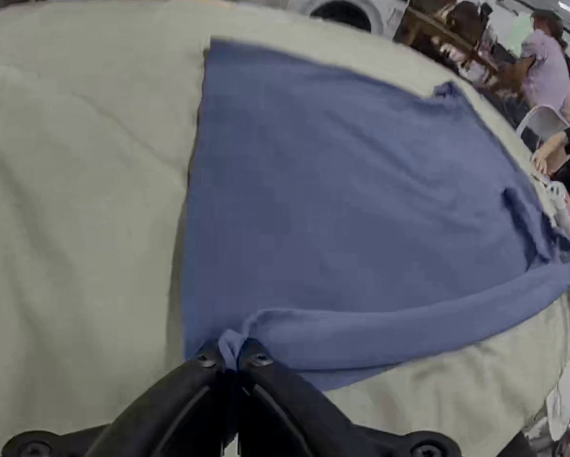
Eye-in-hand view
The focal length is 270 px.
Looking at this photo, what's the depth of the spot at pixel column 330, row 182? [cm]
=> roughly 22.6 cm
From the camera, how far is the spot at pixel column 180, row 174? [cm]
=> roughly 18.4 cm
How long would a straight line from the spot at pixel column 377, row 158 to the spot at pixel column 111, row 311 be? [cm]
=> roughly 26.7 cm
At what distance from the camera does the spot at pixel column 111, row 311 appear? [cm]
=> roughly 12.1 cm
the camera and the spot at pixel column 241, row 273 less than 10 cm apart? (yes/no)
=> no
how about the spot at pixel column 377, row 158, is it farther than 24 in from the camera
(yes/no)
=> no
